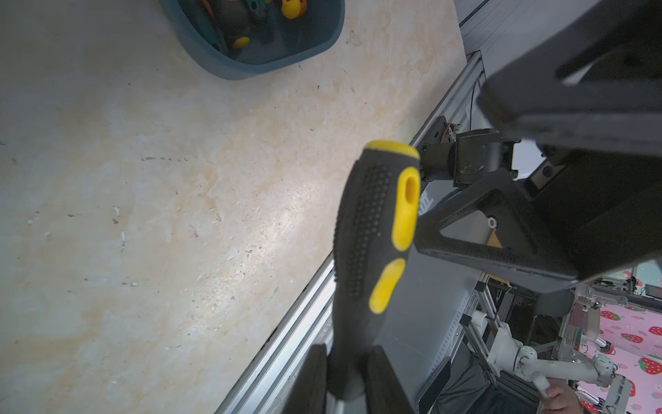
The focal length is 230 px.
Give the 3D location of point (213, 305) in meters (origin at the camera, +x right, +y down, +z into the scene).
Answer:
(-0.140, 0.092, 0.260)

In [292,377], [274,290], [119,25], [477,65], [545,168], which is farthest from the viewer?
[477,65]

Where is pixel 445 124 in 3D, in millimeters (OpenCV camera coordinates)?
(221, -179, 476)

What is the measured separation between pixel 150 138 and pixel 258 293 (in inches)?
7.45

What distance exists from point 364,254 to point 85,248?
0.824ft

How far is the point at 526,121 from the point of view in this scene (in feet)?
0.189

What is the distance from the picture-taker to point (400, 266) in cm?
7.0

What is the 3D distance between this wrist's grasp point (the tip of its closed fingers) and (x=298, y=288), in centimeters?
24.2

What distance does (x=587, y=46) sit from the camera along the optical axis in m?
0.062

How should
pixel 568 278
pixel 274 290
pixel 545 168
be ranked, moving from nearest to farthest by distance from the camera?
pixel 568 278, pixel 545 168, pixel 274 290

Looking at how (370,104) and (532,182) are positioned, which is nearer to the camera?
(532,182)

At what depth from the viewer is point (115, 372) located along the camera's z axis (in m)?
0.215

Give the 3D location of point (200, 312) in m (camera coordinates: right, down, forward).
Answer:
(-0.150, 0.097, 0.253)

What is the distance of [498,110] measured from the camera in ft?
0.199

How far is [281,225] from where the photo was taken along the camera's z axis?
297 millimetres

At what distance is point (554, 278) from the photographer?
0.364 feet

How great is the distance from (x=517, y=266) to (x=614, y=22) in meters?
0.087

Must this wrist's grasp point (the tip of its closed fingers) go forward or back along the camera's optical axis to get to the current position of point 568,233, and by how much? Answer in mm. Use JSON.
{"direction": "forward", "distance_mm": 25}

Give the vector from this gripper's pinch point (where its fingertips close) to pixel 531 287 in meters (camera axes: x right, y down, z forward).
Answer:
(0.099, -0.017, 0.023)

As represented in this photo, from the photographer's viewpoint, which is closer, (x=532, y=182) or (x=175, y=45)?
(x=532, y=182)

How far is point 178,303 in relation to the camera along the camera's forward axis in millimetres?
239

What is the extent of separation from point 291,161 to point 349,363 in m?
0.254

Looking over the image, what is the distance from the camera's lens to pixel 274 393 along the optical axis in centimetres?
32.3

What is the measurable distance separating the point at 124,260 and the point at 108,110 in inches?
4.70

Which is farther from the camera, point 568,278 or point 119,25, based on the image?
point 119,25

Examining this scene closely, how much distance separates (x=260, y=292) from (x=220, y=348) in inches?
2.84

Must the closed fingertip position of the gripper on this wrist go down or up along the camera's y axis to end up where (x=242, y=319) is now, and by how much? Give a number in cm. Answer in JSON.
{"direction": "down", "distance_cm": 6.6}
